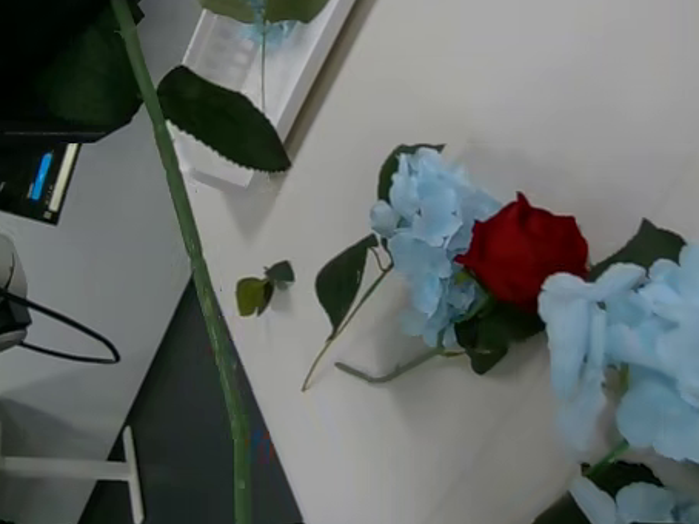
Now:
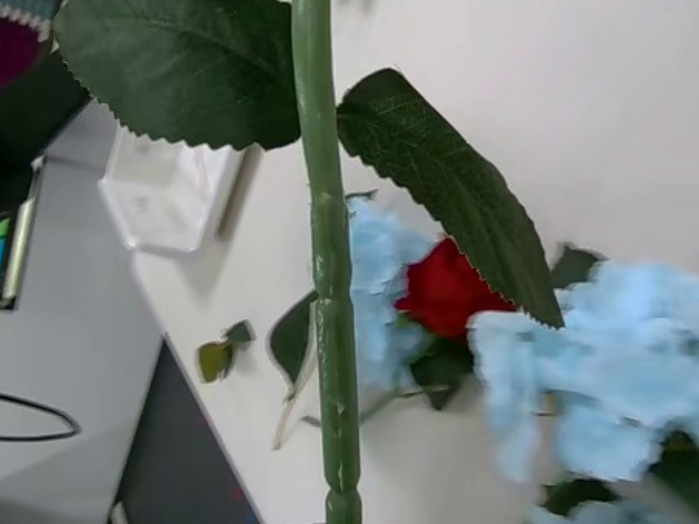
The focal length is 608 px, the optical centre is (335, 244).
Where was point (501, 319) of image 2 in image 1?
[575, 285]
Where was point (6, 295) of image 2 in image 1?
[52, 208]
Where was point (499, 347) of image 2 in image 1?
[570, 313]
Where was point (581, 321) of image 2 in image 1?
[661, 296]
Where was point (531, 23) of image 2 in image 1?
out of view
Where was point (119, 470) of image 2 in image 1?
[134, 394]
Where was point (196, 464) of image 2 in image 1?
[209, 399]
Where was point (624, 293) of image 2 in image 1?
out of view
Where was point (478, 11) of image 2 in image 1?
out of view
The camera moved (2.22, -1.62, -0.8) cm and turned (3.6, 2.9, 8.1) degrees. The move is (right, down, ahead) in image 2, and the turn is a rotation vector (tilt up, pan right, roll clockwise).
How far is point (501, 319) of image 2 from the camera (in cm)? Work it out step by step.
In image 1: (575, 285)
Lens distortion: small
Without the rotation = (575, 285) rotated by (-3.6, -2.9, -8.1) degrees = (547, 291)
Parallax in x = 547 - 501 = 46 px
Pixels from centre = 547 - 335 = 212 px
Depth = (focal length * move right - pixels from centre * move ahead) / parallax = (608 * 2.22 - 212 * (-0.8)) / 46 = (1349.76 - (-169.6)) / 46 = 1519.36 / 46 = 33.0 cm
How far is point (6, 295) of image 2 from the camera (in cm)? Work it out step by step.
In image 1: (52, 208)
Lens distortion: small
Without the rotation = (52, 208) rotated by (-3.6, -2.9, -8.1) degrees = (14, 289)
Parallax in x = 14 - 6 = 8 px, too small to triangulate
Depth ~ 190.0 cm
